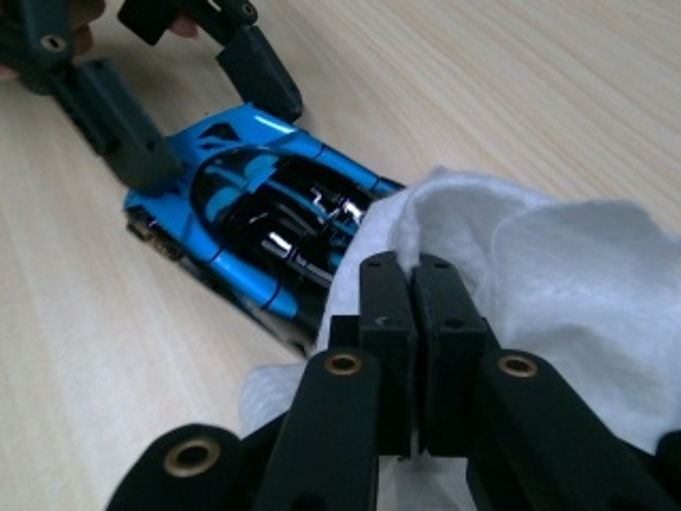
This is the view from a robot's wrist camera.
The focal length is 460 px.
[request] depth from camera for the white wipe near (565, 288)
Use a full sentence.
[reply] The distance between the lens and the white wipe near (565, 288) is 122 millimeters.
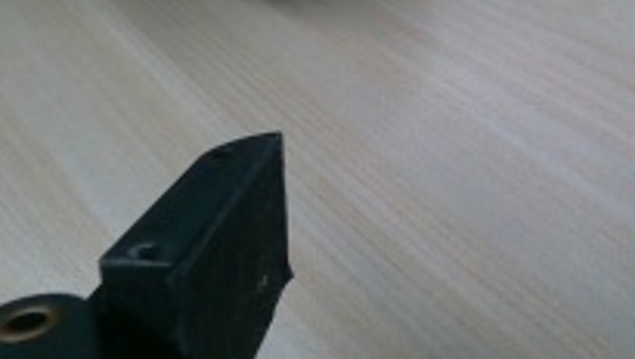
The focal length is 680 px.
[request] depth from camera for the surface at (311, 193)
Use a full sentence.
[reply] The distance between the lens and the surface at (311, 193) is 162 millimeters.
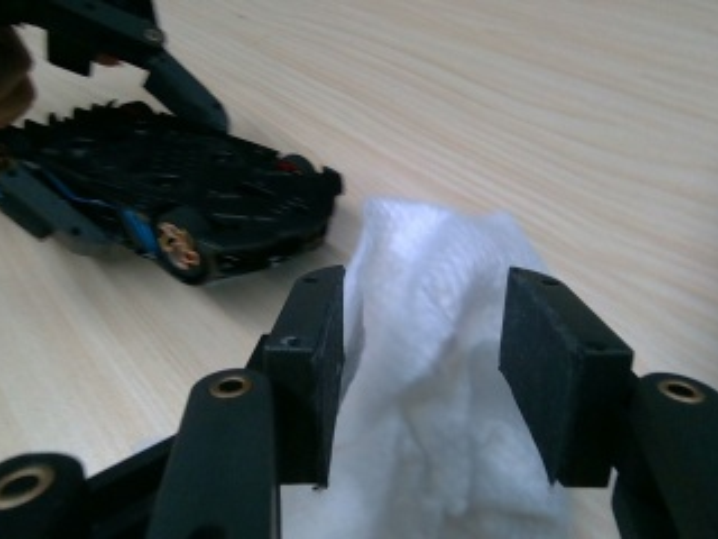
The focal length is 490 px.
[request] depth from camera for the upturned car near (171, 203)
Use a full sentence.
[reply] The distance between the lens and the upturned car near (171, 203) is 171 millimeters.
